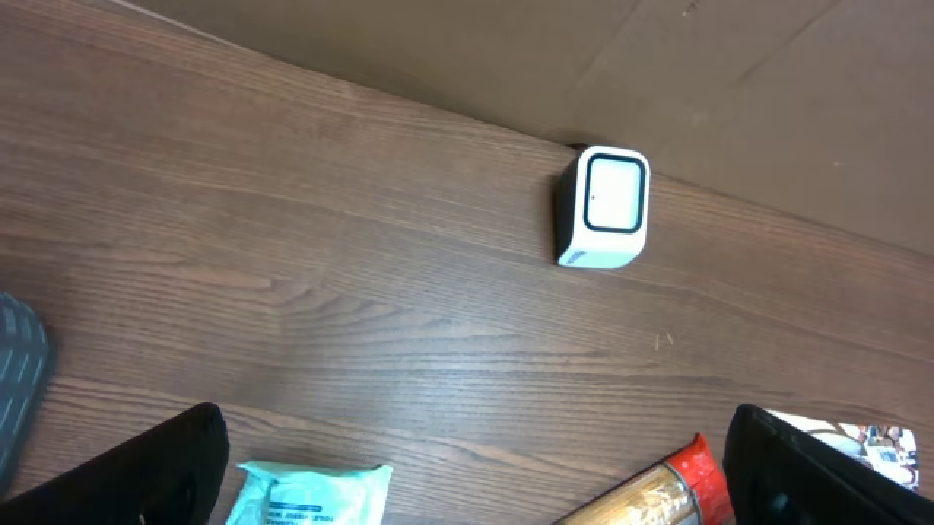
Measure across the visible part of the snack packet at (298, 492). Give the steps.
Physical size ~ 12.4 cm
Edge pixels: (241, 492), (386, 492)
Size in the image = 386 - 241 = 145 px
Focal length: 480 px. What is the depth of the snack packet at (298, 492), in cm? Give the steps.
Distance from the camera = focal length * physical size / size in the image = 480 * 12.4 / 145 = 41.0 cm
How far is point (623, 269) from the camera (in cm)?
58.6
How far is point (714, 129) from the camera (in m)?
0.544
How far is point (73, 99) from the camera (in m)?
0.479
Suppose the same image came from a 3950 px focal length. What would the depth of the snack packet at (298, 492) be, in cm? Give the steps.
Distance from the camera = focal length * physical size / size in the image = 3950 * 12.4 / 145 = 337.8 cm
